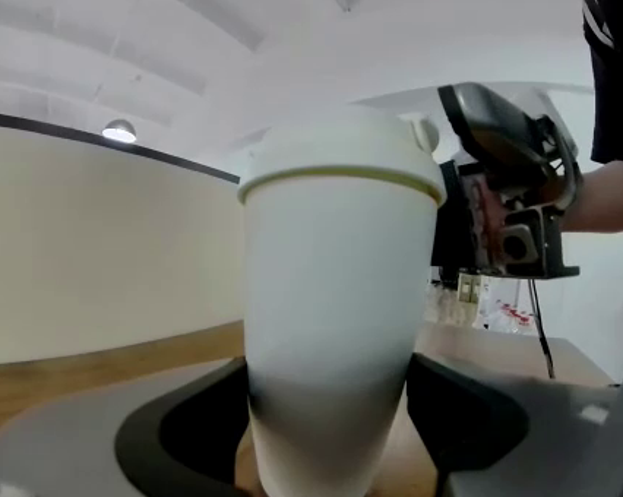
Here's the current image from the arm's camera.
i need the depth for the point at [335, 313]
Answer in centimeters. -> 6.2 cm
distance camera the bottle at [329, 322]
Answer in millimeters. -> 63 mm
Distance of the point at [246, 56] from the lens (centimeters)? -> 274.3 cm
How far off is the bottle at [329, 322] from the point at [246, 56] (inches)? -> 162.9 in
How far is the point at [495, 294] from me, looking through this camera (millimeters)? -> 1882 mm
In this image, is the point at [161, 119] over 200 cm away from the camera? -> Yes
